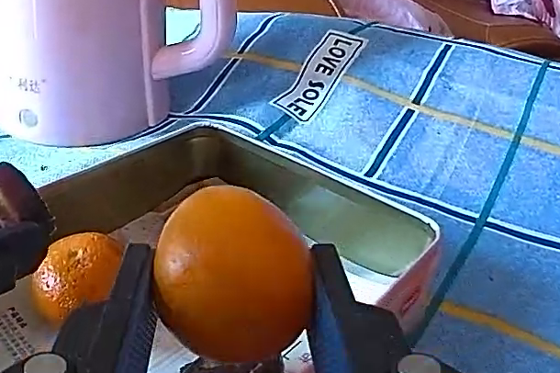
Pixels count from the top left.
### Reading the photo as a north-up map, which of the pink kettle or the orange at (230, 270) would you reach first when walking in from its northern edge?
the pink kettle

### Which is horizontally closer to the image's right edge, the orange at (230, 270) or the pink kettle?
the orange

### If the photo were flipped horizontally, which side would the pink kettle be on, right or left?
right

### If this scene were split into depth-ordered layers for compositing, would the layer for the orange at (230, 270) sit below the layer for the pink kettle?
no

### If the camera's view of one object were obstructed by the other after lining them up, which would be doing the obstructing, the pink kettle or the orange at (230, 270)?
the orange

